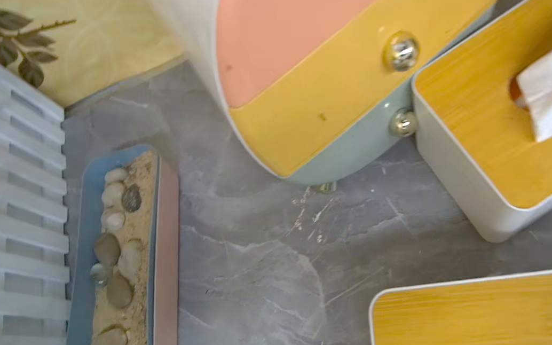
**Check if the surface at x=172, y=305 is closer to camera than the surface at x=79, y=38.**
Yes

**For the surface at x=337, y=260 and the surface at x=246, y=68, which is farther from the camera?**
The surface at x=337, y=260

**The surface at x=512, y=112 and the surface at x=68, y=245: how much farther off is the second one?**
21.5 cm

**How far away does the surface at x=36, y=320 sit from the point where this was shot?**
37.5 cm

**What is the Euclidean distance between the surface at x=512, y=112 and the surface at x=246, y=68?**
18.2 cm

